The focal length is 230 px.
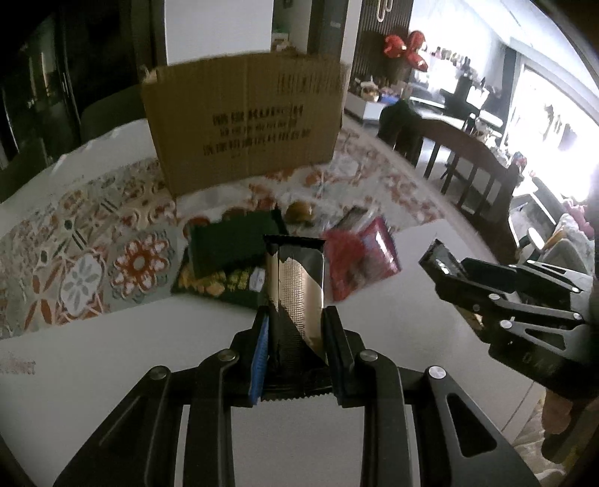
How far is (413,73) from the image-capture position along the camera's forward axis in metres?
1.851

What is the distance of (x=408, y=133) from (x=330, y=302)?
46.1 cm

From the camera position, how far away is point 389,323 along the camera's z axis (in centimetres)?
18.1

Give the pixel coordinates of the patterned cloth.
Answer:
(86,259)

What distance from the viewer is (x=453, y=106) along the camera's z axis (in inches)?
90.94

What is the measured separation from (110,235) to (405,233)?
35.7cm

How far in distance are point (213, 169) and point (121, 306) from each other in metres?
0.183

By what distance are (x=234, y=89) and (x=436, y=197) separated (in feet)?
1.023

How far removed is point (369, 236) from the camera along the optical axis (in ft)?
0.633

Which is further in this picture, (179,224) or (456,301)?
(179,224)

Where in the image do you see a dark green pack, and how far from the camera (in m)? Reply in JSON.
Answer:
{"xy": [232, 240], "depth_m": 0.192}

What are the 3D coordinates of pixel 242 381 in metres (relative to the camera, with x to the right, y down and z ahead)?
(-0.019, 0.043, 0.069)

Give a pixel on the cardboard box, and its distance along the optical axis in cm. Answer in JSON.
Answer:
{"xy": [243, 120], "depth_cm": 21.3}

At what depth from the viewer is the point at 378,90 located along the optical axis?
1.775 m

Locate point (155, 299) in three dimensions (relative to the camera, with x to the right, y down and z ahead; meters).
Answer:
(-0.126, 0.040, 0.176)

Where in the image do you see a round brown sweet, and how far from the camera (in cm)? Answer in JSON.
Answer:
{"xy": [300, 212], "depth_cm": 23.5}

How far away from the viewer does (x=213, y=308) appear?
178 millimetres

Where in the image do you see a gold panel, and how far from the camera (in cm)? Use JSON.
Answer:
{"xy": [296, 285], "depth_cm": 12.1}

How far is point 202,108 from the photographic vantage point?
0.181m

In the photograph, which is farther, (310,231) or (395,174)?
(395,174)

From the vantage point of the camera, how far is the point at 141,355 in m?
0.145

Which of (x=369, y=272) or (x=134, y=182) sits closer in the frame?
(x=369, y=272)
